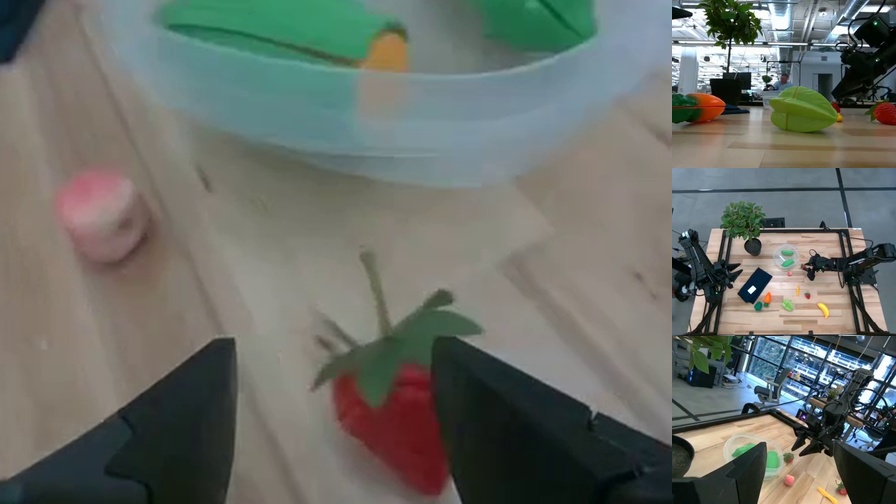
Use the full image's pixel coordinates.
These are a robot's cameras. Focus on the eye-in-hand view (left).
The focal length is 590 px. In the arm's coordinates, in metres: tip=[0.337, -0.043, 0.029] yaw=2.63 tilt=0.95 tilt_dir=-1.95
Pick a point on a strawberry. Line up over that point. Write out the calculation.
Strawberry: at (396, 404)
Where the gripper would land: (346, 399)
Error right in the image ≈ 0.010 m
Error up in the image ≈ -0.002 m
Image right, in the arm's axes = (cos(yaw), sin(yaw)) = (cos(2.63), sin(2.63)) = (-0.872, 0.490)
Image up, in the arm's axes = (-sin(yaw), cos(yaw)) = (-0.490, -0.872)
Move = error right × image right + error up × image up = 0.010 × (-0.872, 0.490) + (-0.002) × (-0.490, -0.872) = (-0.008, 0.007) m
Target = tip + move = (0.337, -0.043) + (-0.008, 0.007) = (0.329, -0.036) m
Distance to move = √((-0.008)² + 0.007²) = 0.011 m
Already lined up (within 0.02 m)? 0.011 < 0.02, so yes
